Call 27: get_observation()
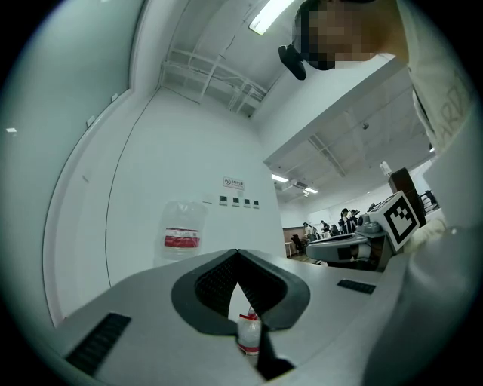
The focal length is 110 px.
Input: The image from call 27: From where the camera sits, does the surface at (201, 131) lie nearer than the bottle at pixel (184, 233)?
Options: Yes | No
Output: No
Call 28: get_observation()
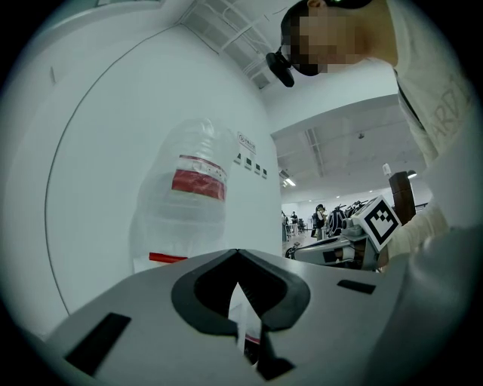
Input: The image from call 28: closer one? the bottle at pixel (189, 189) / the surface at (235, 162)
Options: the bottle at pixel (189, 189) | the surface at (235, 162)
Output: the bottle at pixel (189, 189)
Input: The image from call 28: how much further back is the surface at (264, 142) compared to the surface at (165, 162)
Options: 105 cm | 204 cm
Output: 105 cm
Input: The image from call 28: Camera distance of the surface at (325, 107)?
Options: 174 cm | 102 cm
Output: 102 cm
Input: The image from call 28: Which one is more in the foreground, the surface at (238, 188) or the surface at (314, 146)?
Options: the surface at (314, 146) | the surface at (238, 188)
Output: the surface at (238, 188)
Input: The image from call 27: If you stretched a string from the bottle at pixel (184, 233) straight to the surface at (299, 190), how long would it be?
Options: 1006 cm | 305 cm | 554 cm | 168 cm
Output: 554 cm
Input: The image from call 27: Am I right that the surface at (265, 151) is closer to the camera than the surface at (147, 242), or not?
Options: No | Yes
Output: No
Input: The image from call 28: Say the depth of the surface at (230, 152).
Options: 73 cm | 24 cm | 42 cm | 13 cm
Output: 42 cm
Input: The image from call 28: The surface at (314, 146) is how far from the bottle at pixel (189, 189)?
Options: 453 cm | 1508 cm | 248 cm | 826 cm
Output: 453 cm
